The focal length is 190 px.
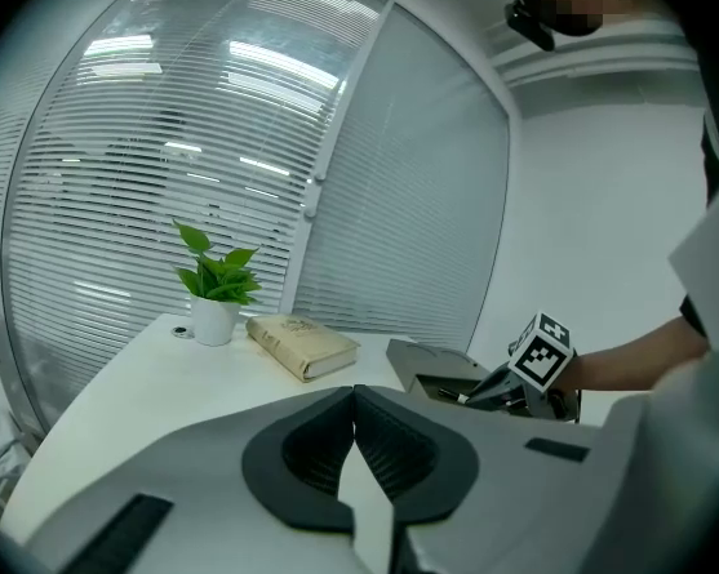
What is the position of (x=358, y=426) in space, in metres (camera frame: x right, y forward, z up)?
(0.000, 0.094, -0.078)

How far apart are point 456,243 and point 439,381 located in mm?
688

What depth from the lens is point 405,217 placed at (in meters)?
0.677

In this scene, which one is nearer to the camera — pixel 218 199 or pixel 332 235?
pixel 218 199

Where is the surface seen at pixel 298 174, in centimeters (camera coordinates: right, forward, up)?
(-16.3, 47.7, 30.8)

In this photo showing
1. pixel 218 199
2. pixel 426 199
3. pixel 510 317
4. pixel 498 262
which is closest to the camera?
pixel 218 199

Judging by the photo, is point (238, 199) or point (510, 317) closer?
point (238, 199)

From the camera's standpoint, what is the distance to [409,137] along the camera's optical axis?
62.4 centimetres

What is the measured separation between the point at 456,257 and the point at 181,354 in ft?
3.295

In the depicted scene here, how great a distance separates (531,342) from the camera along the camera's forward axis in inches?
8.08

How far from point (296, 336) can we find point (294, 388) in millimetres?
123

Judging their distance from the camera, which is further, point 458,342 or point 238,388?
point 458,342

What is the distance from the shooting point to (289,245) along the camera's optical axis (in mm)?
503

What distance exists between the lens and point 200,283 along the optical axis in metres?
0.291

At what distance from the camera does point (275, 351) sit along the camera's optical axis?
337mm

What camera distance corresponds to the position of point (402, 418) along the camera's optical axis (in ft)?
0.223

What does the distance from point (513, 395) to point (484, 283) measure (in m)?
0.977

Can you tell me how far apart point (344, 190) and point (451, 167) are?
0.550 m

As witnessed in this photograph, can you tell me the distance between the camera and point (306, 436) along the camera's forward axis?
2.48 inches

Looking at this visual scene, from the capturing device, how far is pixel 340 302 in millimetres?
614

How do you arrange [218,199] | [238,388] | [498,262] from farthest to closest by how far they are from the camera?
[498,262] → [218,199] → [238,388]

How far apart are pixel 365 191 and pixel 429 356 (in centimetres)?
51.7

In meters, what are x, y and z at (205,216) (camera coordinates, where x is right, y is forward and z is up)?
(-0.372, 0.386, 0.178)
